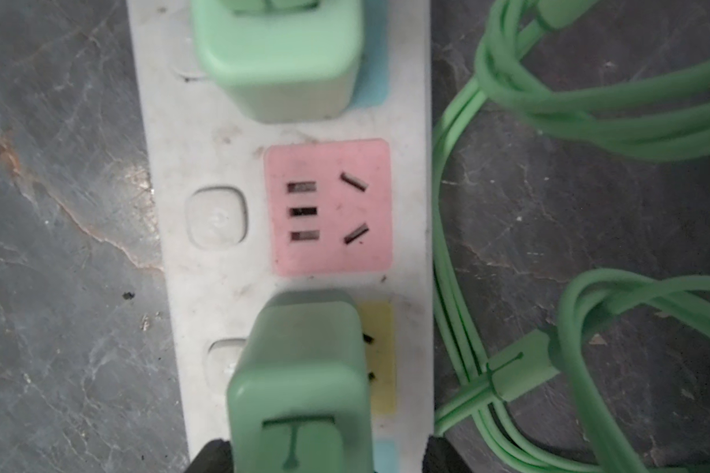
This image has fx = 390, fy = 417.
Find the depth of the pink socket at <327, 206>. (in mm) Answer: 107 mm.
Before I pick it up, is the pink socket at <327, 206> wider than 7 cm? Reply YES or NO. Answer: NO.
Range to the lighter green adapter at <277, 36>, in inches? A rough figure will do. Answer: 2 in.
